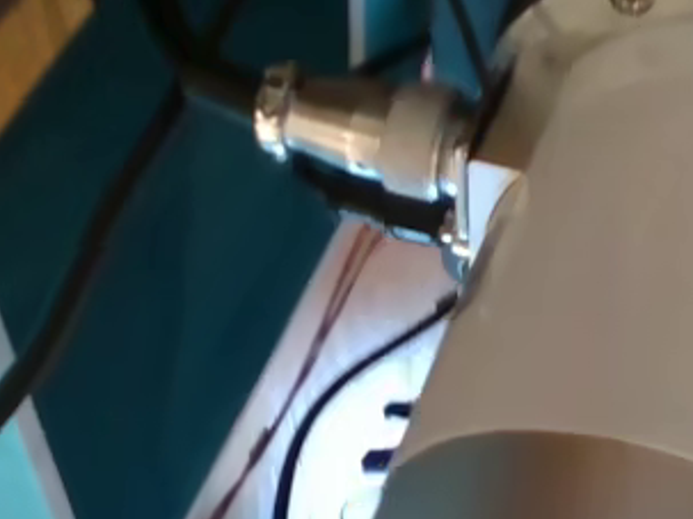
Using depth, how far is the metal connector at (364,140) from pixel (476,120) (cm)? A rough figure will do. 3 cm
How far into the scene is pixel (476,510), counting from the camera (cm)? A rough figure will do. 21 cm
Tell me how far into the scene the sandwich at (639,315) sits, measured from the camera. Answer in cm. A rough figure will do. Not in view
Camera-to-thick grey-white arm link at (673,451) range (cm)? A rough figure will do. 20 cm
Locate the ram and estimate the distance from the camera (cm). No ram in view
